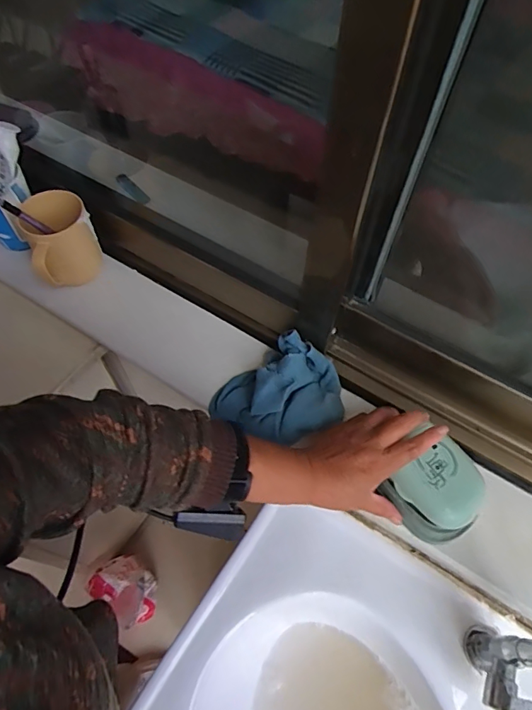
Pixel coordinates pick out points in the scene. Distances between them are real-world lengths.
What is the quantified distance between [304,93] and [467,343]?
3.839ft

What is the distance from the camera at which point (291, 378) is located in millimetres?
540

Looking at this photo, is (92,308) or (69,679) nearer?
(69,679)

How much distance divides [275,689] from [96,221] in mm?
667

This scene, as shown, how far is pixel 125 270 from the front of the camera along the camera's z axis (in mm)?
661

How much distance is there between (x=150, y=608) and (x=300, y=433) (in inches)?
33.12

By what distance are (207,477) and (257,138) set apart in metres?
1.44

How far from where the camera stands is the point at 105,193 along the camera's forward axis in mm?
673

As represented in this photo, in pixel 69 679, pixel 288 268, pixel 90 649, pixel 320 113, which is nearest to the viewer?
pixel 69 679

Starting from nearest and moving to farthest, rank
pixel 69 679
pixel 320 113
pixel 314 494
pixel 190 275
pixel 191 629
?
pixel 69 679, pixel 314 494, pixel 191 629, pixel 190 275, pixel 320 113

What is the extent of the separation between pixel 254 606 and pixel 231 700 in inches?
4.60

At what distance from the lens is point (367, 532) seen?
1.881 ft

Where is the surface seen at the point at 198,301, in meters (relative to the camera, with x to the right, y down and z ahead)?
(-0.095, -0.074, 0.634)

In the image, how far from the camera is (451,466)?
1.555 ft

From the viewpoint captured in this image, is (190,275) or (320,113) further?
(320,113)

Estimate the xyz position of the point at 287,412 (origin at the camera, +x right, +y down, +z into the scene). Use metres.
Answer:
(0.025, 0.067, 0.531)

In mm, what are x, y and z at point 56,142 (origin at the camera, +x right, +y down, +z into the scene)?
(-298, -301, 645)

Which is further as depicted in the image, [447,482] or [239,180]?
[239,180]

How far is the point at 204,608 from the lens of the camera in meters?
0.54

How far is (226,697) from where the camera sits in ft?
1.78

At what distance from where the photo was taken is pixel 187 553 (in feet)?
3.85

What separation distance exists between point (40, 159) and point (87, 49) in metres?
1.09

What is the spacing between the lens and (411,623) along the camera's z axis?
0.53 m
